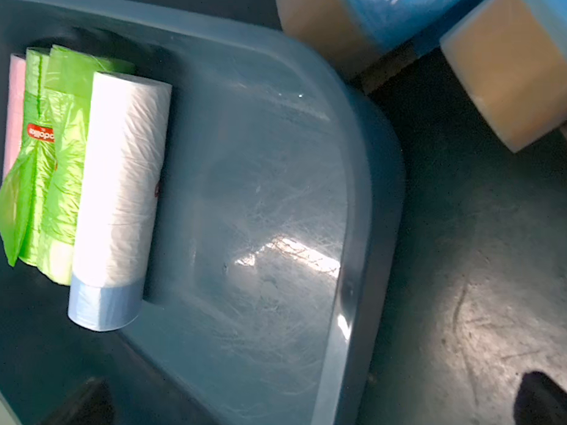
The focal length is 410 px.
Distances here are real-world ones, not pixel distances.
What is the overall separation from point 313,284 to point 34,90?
0.225m

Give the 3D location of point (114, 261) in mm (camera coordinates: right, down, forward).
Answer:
(-103, 26, 256)

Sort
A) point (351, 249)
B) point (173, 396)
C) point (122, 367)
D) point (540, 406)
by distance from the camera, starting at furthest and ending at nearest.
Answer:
point (122, 367), point (173, 396), point (351, 249), point (540, 406)

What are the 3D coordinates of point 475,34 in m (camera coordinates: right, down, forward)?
(0.060, -0.052, 0.122)

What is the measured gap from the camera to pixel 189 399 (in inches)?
11.31

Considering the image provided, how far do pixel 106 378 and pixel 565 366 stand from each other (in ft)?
0.928

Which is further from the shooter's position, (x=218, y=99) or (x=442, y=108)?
(x=218, y=99)

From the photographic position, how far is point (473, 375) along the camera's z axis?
0.579 ft

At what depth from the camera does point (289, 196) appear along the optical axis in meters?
0.217

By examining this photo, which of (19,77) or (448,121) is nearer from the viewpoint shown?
(448,121)

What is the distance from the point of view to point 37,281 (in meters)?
0.380

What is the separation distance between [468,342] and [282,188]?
4.32 inches

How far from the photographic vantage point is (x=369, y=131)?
0.123 meters

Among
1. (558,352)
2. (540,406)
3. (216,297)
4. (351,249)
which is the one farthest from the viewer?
(216,297)

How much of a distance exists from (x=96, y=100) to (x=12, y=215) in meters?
0.122

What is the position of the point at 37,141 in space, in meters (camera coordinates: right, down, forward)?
(-0.171, -0.047, 0.287)

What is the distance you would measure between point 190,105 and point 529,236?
0.195 metres

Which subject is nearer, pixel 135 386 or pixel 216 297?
pixel 216 297

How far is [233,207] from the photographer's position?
0.243 metres

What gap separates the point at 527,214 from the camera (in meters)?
0.156

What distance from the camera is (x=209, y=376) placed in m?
0.273

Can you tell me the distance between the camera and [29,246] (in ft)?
1.019

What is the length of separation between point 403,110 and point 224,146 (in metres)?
0.108
